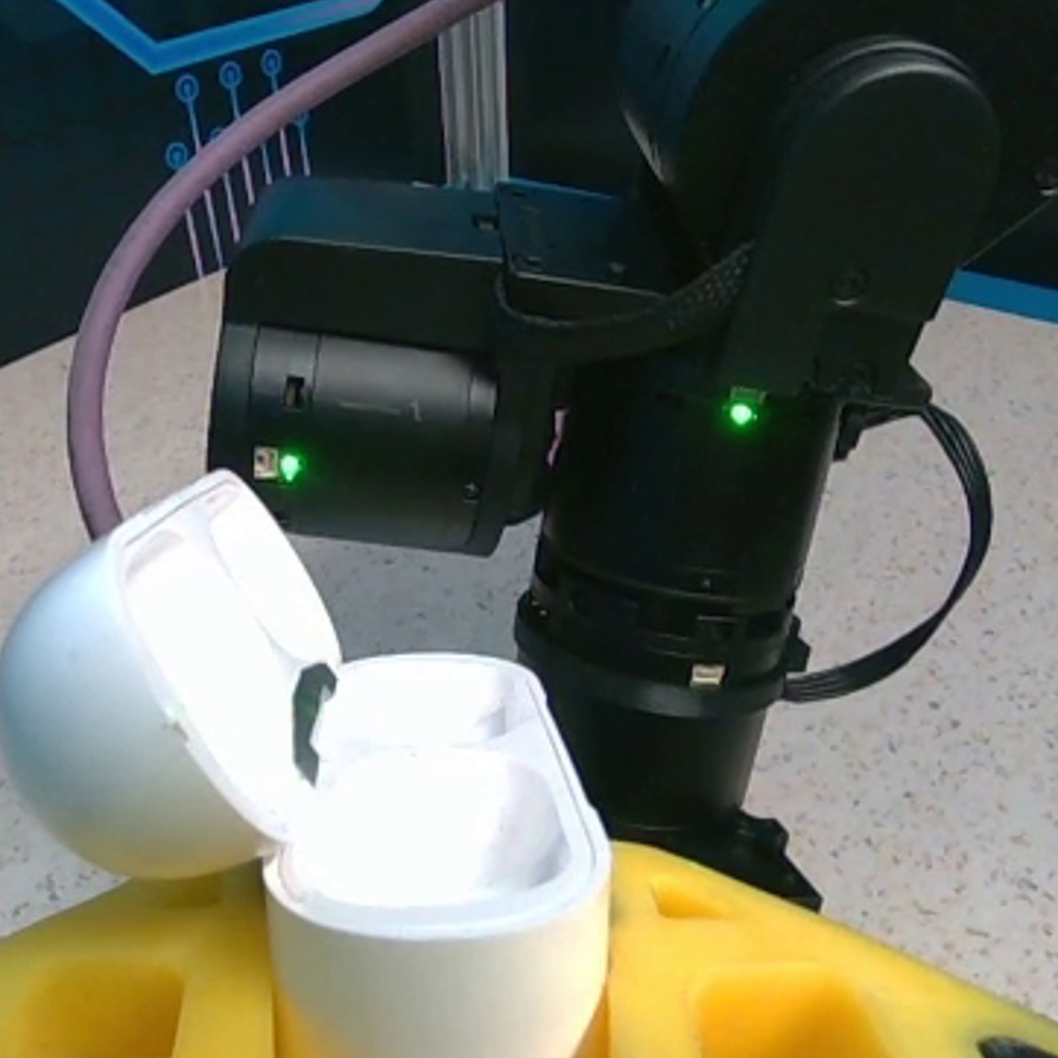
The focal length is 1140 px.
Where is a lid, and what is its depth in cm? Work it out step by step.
Pixel: (147, 676)
Opposite edges: (91, 550), (260, 854)
Size in the image = sqrt((260 - 91)**2 + (854 - 550)**2) = 348 px
Actual size ~ 2.0 cm
Depth = focal length * actual size / size in the image = 1140 * 2.0 / 348 = 6.6 cm
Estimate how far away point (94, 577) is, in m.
0.063
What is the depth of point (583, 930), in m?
0.063
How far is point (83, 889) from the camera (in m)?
0.366
